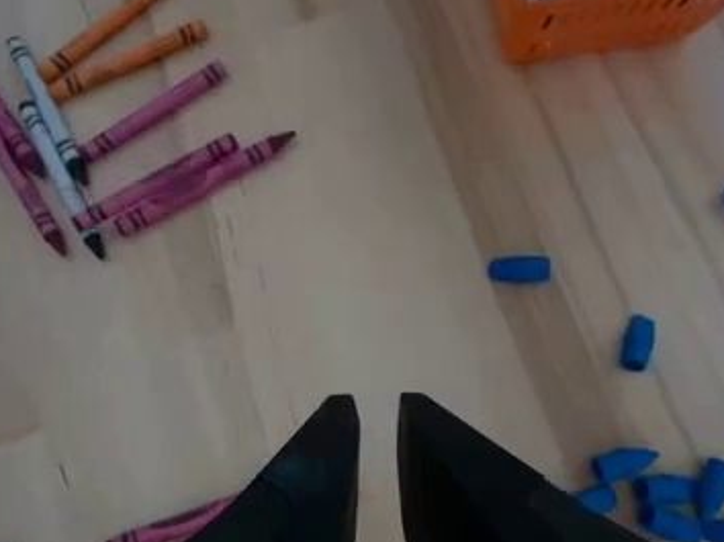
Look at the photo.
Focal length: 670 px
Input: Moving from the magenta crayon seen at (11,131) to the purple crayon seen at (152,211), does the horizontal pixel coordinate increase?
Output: yes
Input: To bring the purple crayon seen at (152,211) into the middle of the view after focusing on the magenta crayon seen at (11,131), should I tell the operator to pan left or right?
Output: right
